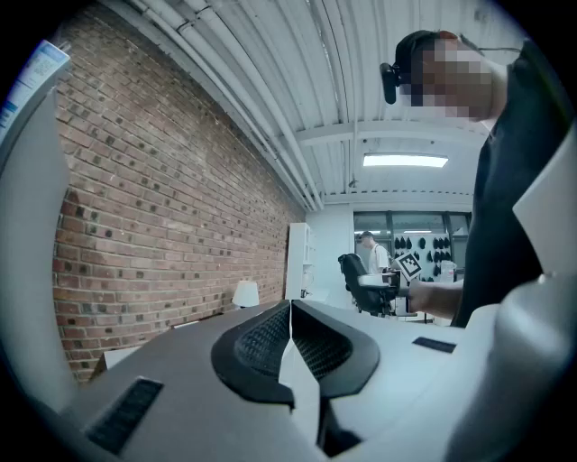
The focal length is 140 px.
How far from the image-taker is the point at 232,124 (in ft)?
3.56

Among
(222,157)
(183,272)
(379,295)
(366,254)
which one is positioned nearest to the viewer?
(379,295)

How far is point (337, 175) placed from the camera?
100.44 inches

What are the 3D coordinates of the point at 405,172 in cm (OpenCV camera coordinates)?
(238.8, -119.3, 211.6)

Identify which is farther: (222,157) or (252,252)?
(252,252)

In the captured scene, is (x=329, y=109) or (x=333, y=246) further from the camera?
(x=333, y=246)

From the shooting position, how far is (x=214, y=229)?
96.9 centimetres

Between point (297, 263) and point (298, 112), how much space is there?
81.67 inches

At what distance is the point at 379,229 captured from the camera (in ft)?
9.90

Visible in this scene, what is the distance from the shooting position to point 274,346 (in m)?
0.08

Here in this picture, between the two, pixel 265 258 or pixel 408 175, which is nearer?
pixel 265 258

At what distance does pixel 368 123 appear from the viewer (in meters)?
1.25

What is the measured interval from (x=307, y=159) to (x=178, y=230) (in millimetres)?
2157

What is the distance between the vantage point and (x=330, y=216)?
3178 millimetres

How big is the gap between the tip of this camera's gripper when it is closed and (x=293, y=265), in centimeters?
202.4

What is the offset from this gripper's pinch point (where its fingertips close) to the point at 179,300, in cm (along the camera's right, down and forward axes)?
(-68.5, 37.9, 55.9)

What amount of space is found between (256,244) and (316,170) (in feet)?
6.12

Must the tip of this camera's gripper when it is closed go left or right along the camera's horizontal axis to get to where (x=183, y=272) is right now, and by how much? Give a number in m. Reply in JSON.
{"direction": "left", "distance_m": 0.668}

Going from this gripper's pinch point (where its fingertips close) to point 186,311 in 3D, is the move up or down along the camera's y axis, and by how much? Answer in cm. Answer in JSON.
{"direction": "down", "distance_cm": 47.4}

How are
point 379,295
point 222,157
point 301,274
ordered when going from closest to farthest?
point 379,295 < point 222,157 < point 301,274

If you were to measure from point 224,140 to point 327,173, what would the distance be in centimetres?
204.9

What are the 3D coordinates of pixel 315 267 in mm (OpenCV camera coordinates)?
(613, 801, 2922)

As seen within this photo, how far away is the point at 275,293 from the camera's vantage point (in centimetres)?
185.0

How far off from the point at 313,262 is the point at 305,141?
213.8 centimetres

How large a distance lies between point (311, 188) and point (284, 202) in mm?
548

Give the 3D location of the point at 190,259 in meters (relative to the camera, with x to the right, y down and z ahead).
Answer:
(-0.639, 0.185, 0.778)

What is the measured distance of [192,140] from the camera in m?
0.74
